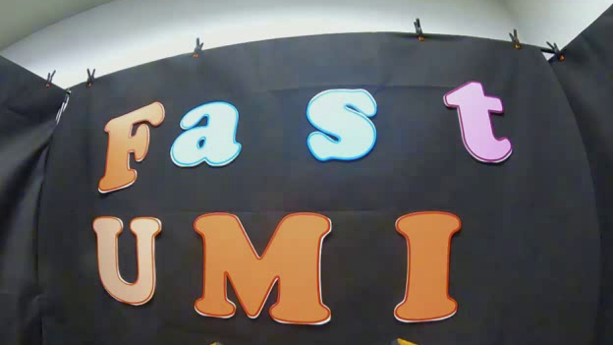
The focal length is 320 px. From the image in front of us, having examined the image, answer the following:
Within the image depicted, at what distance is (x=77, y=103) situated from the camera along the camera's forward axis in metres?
1.102

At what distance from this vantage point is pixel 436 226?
68.4 cm

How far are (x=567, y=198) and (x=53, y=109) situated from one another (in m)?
1.863

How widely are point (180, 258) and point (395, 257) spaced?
552 mm

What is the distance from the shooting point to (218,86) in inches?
37.60

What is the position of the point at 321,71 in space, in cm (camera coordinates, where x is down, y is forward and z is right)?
(-33.9, 89.7, 4.3)

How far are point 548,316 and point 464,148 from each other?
1.755 feet

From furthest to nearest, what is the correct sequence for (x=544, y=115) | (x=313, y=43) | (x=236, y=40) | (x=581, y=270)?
(x=236, y=40) → (x=313, y=43) → (x=544, y=115) → (x=581, y=270)

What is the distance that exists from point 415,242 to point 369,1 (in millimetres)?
1241

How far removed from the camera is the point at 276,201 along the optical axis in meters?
0.781

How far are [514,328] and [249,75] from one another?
1.080 meters

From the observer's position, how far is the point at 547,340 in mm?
522

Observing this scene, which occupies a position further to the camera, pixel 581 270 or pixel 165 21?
pixel 165 21

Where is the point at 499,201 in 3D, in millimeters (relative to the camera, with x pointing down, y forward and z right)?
(67, 675, 464)

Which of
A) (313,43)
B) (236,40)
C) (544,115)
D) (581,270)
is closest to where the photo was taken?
(581,270)

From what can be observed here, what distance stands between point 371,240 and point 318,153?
0.274m

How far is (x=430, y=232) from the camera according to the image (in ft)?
2.238

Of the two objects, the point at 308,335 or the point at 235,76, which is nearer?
the point at 308,335

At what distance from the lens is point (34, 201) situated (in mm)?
906

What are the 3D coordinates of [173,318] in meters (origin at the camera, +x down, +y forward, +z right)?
(0.441, 0.730, -0.364)

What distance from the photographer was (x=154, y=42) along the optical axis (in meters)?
1.286

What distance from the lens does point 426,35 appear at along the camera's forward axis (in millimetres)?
889
